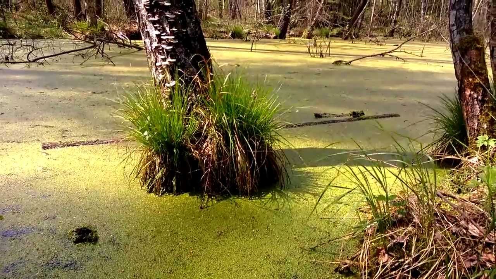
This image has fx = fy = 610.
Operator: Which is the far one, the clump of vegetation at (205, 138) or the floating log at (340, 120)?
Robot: floating log
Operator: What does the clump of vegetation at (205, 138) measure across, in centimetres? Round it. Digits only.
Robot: 76
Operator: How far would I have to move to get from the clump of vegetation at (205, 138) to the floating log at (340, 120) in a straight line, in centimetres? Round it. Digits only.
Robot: 139
